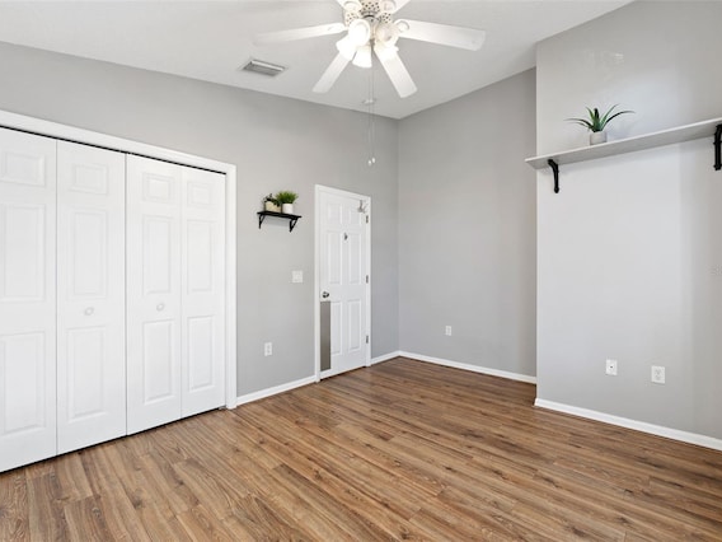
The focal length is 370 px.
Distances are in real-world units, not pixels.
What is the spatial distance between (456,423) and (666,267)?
6.11 feet

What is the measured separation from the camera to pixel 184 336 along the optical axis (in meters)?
3.04

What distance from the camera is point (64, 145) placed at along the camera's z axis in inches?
95.9

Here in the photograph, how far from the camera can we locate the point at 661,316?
2710 millimetres

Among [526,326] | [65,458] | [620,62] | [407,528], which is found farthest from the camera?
[526,326]

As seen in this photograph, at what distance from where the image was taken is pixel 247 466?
232 cm

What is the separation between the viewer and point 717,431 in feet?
8.25

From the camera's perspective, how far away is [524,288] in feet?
12.9

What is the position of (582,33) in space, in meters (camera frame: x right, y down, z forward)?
(1.73, -1.85, 2.98)

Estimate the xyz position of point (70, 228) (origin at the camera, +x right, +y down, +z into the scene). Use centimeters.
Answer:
(-196, -29, 246)

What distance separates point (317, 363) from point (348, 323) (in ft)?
2.10

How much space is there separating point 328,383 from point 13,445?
249 centimetres

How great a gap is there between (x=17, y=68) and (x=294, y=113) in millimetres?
2136

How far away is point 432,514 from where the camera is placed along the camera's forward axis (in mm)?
1876

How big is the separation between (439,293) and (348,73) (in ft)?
8.64

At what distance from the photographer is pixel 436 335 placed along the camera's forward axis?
465 centimetres

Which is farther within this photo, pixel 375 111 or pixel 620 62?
pixel 375 111

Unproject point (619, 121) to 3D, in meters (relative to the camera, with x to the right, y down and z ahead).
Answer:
(1.92, -1.11, 2.84)

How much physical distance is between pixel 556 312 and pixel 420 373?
1.67 meters

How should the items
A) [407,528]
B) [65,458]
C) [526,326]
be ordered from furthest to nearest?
[526,326]
[65,458]
[407,528]

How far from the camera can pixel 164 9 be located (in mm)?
2263

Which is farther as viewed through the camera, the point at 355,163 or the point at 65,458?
the point at 355,163

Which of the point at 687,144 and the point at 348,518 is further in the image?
the point at 687,144
